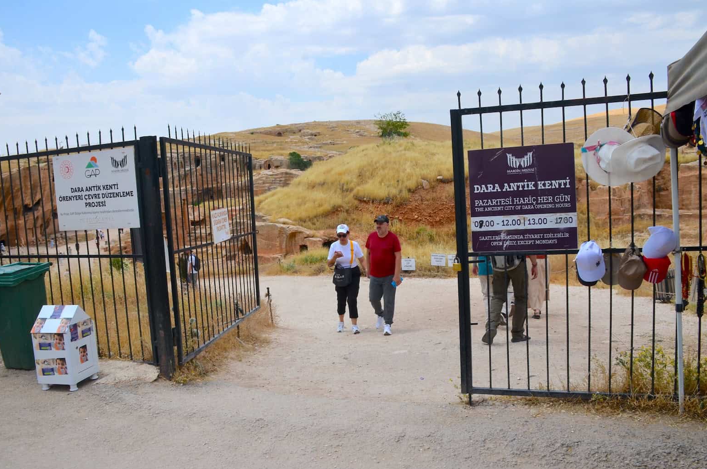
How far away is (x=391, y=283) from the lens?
326 inches

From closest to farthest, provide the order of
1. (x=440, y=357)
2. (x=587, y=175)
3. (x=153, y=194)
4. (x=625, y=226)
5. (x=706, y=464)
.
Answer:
(x=706, y=464) → (x=587, y=175) → (x=153, y=194) → (x=440, y=357) → (x=625, y=226)

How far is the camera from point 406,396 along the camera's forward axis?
5481 mm

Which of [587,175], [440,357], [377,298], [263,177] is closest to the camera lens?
[587,175]

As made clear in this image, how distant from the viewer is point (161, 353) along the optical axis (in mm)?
5727

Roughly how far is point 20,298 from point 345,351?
4.14 m

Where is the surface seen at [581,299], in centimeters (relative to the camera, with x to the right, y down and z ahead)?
(443, 125, 1047)

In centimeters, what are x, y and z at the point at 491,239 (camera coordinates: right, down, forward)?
(113, 4, 440)

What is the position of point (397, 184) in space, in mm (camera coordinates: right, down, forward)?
(2207, -2507, 27006)

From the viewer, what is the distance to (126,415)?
4790 mm

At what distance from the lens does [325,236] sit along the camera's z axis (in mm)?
21585

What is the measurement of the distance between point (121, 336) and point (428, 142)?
3292 cm

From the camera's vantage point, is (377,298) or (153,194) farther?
(377,298)

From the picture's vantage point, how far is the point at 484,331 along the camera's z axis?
8.18 meters

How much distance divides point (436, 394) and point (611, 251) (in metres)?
2.24

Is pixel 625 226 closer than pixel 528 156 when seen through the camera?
No

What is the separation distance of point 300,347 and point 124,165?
3.85 m

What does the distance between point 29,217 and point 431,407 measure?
30.3 meters

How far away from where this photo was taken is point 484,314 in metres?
9.19

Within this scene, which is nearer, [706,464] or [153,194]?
[706,464]

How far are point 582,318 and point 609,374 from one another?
4.86 metres

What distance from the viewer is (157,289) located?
222 inches

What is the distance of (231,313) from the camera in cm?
777
